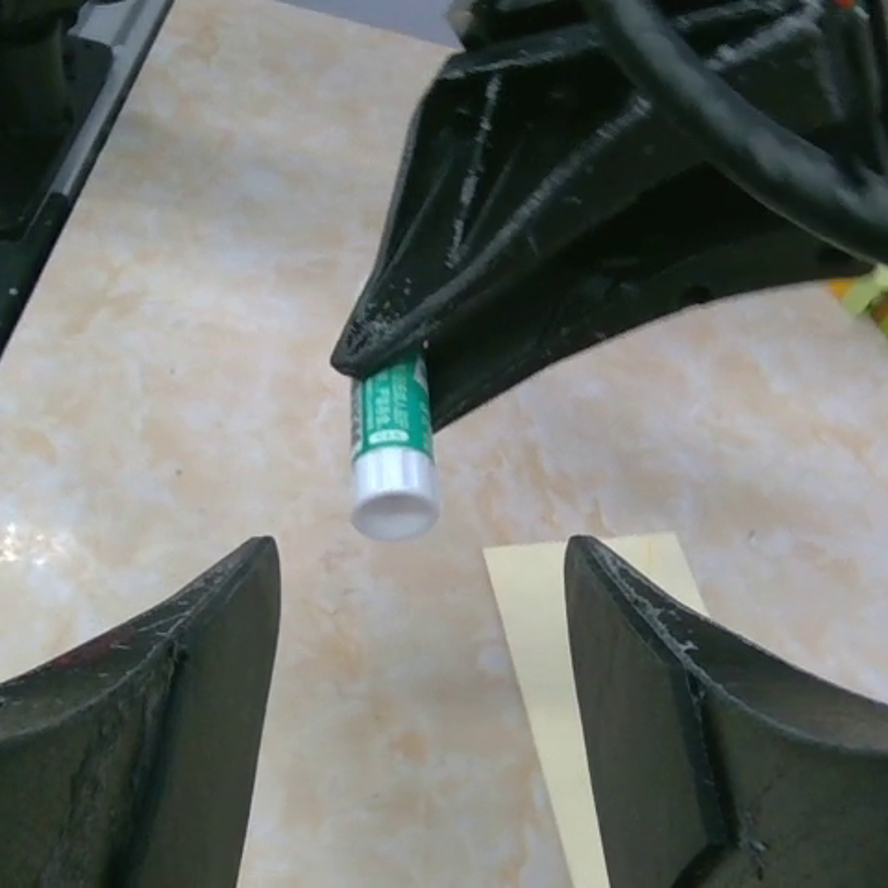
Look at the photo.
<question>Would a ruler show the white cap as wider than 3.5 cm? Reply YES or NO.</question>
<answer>NO.</answer>
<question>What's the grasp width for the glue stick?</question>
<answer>1.7 cm.</answer>
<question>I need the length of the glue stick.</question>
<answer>4.2 cm.</answer>
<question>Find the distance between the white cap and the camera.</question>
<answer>17.1 cm.</answer>
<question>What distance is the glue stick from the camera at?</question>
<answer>18.1 cm.</answer>
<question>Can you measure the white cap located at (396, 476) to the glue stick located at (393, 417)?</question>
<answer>1.7 cm.</answer>
